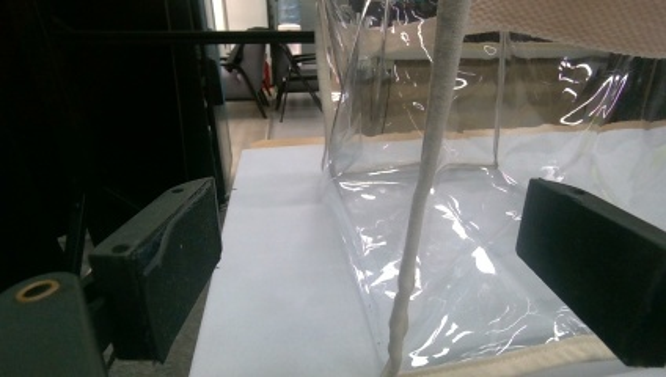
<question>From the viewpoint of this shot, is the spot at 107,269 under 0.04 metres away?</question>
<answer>no</answer>
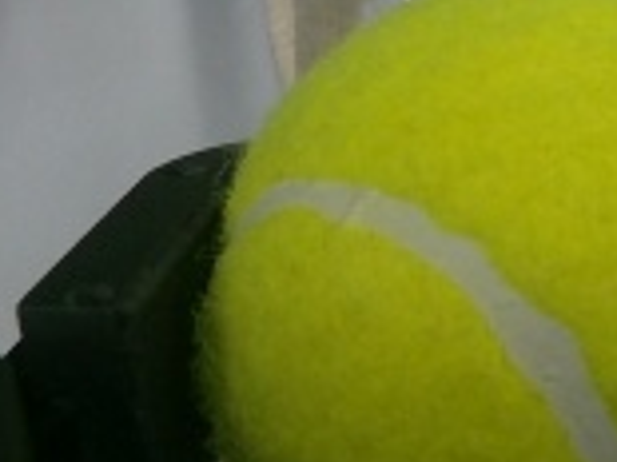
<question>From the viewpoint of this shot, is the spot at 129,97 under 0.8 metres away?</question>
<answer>yes</answer>
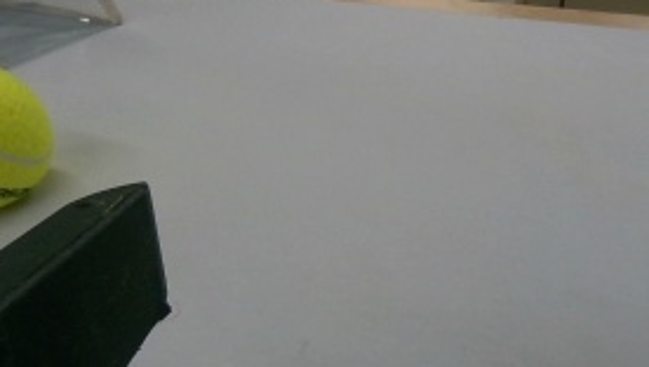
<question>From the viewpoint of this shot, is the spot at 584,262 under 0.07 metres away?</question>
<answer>no</answer>
